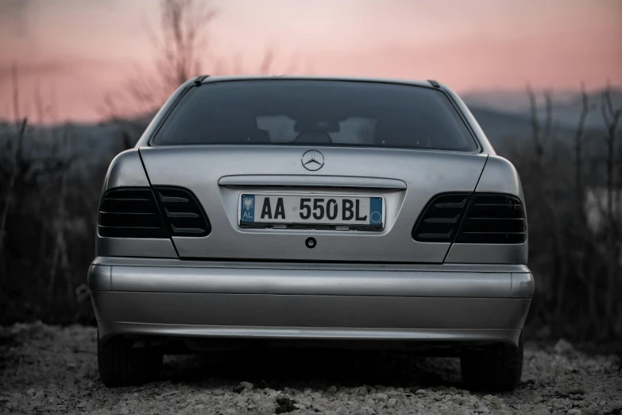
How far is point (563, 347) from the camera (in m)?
7.051
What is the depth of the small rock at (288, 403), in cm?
342.2
